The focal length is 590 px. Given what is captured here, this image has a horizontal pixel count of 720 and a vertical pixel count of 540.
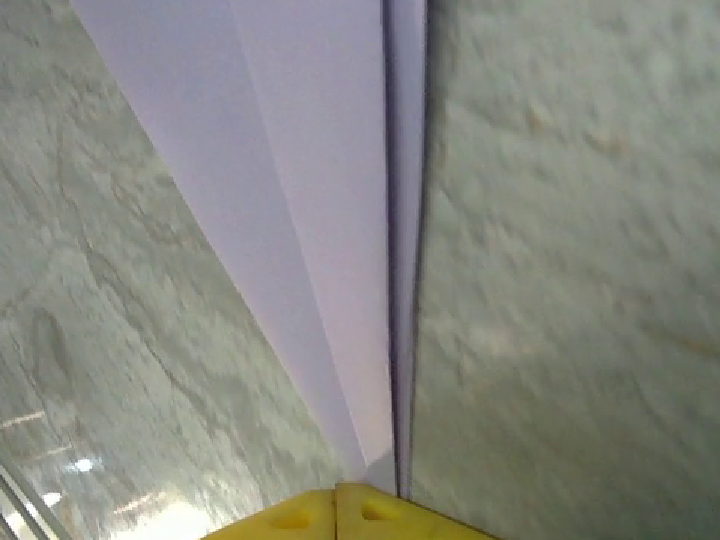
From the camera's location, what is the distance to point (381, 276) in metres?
0.080

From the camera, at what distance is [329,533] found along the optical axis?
0.242ft

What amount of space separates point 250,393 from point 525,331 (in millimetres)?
57

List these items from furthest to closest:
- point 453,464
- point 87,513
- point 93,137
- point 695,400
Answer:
point 87,513 > point 93,137 > point 453,464 > point 695,400

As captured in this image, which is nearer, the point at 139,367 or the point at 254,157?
the point at 254,157

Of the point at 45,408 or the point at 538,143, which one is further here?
the point at 45,408

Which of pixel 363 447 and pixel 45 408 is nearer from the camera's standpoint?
pixel 363 447

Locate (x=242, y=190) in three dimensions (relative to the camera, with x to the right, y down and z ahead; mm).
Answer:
(-20, -13, 98)

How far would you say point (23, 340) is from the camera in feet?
0.633

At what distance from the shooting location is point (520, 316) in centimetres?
6.8

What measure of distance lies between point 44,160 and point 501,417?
0.135m

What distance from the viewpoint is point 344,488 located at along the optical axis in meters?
0.088

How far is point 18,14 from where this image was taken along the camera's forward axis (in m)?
0.144

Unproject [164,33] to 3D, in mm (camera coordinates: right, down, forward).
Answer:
(-36, -43, 106)

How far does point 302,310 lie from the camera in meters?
0.093

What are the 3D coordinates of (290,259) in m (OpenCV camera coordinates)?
(-0.011, -0.002, 0.093)

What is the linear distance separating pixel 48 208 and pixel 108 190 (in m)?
0.038

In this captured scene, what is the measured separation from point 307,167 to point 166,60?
0.042 metres

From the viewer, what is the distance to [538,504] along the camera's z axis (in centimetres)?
7.0

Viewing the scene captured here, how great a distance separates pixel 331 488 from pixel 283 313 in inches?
1.19

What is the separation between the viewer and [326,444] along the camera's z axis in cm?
9.5

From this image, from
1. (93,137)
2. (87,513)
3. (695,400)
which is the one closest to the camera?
(695,400)

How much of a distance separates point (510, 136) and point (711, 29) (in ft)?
0.065
